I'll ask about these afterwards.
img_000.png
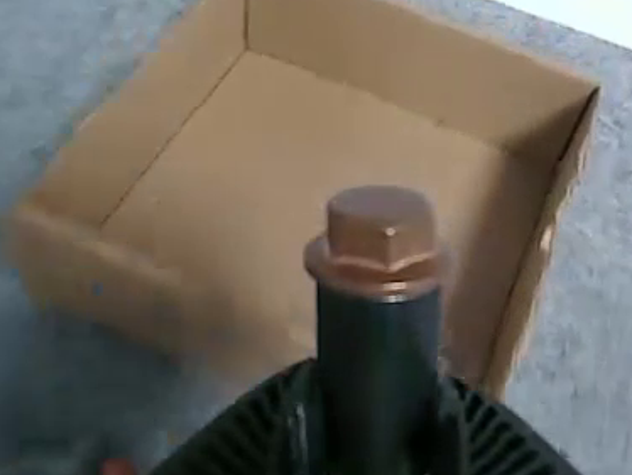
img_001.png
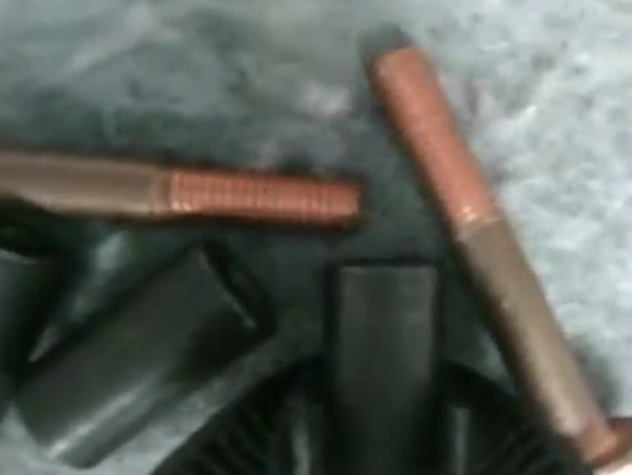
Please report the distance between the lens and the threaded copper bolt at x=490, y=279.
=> about 4.2 in
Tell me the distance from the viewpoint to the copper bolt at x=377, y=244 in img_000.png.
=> about 4.3 in
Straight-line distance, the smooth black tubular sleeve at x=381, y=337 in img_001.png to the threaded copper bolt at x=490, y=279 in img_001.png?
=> about 0.7 in
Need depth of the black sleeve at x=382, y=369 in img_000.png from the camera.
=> about 4.5 in
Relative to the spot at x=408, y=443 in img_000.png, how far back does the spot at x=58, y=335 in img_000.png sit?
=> about 5.7 in
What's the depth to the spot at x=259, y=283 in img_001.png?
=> about 4.6 in
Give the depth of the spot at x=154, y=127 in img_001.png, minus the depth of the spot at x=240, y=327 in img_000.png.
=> -4.3 in
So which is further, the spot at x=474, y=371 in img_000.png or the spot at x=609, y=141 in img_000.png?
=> the spot at x=609, y=141 in img_000.png
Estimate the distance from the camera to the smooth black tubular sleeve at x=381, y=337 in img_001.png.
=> about 4.0 in
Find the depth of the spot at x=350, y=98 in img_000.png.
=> about 13.3 in
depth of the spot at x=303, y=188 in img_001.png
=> about 4.3 in
